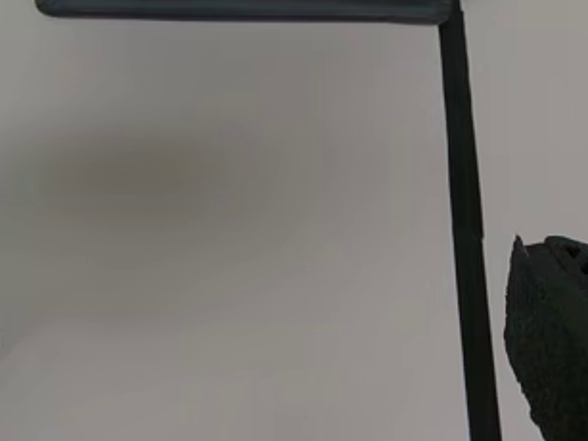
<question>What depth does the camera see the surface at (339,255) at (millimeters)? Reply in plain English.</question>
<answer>The camera is 466 millimetres from the surface at (339,255).</answer>
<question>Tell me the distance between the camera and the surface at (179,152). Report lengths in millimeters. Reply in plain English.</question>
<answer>The surface at (179,152) sits about 496 millimetres away.</answer>
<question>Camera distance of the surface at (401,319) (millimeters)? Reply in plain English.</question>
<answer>It's 449 millimetres away.</answer>
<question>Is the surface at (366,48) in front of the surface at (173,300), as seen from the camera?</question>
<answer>No.</answer>
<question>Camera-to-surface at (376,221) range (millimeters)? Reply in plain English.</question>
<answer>Somewhere near 475 millimetres.</answer>
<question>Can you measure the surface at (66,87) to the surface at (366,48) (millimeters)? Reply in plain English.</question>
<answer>They're about 210 millimetres apart.</answer>
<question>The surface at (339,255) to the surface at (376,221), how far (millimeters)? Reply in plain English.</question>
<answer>It comes to 33 millimetres.</answer>
